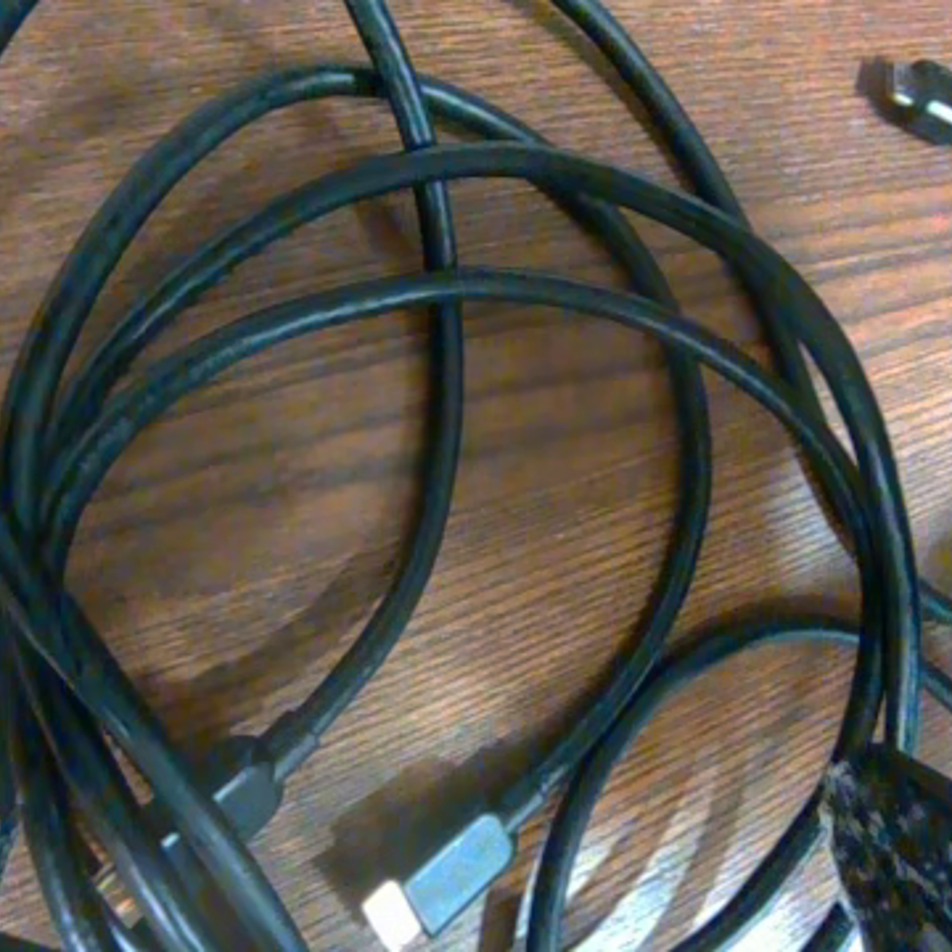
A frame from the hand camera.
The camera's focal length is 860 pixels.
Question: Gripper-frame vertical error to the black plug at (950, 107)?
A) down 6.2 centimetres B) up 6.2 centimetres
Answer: B

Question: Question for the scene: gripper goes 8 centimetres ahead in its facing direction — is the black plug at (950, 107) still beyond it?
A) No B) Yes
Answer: B

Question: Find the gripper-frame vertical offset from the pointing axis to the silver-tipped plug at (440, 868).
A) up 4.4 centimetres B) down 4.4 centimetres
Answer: B

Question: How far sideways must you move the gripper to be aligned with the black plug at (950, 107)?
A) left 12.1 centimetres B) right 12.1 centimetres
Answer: B

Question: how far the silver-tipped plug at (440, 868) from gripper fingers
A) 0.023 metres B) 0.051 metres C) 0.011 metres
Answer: B

